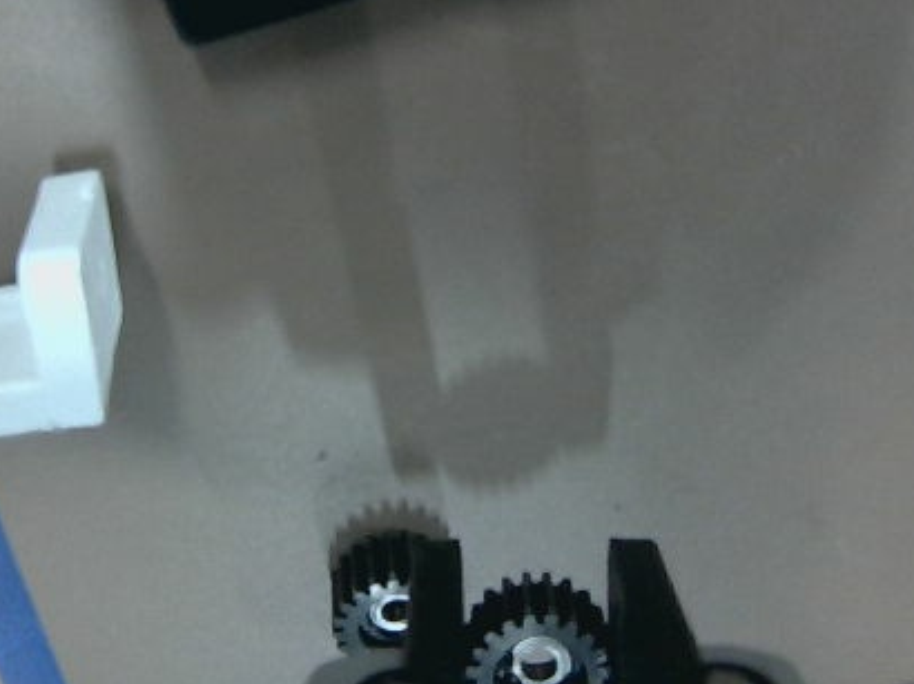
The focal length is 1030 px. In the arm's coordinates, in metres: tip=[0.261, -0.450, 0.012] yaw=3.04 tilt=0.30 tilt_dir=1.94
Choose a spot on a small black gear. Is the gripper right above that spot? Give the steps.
Small black gear: at (371, 573)
Where the gripper would land: (534, 604)
Error right in the image ≈ -0.024 m
Error up in the image ≈ -0.001 m
Image right, in the arm's axes = (cos(yaw), sin(yaw)) = (cos(3.04), sin(3.04)) = (-0.995, 0.101)
Image up, in the arm's axes = (-sin(yaw), cos(yaw)) = (-0.101, -0.995)
Move = error right · image right + error up · image up = -0.024 · (-0.995, 0.101) + (-0.001) · (-0.101, -0.995) = (0.024, -0.001) m
Goal = tip + move = (0.261, -0.450) + (0.024, -0.001) = (0.285, -0.451) m
Length of the move = √(0.024² + (-0.001)²) = 0.024 m
Lined up (within 0.02 m)? 0.024 ≥ 0.02, so no
